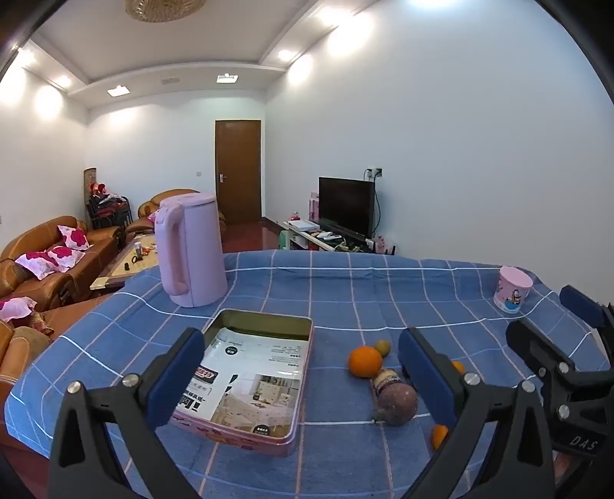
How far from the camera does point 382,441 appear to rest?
18.8cm

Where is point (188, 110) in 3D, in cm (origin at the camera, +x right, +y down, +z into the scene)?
(-201.4, -273.9, 323.6)

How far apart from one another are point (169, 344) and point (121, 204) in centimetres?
393.3

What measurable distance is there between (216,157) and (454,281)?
4.31 meters

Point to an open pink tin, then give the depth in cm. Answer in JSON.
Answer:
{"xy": [296, 418], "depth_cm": 18.9}

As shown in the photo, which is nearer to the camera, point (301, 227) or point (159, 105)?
point (301, 227)

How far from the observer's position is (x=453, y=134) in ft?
3.32

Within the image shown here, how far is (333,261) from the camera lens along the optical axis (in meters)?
0.54

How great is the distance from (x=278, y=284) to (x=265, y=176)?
418.1 centimetres

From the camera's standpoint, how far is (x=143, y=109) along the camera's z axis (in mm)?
2823

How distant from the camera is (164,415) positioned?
6.2 cm

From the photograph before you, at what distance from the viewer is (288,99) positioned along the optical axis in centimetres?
290.2

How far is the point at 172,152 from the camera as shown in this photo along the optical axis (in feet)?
11.08

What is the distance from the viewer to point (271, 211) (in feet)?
13.85

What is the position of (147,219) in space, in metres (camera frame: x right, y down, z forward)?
(-2.308, -0.651, 2.968)

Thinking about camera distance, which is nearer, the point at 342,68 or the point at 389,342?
the point at 389,342

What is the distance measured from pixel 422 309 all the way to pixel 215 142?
14.331 ft

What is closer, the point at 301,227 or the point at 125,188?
the point at 301,227
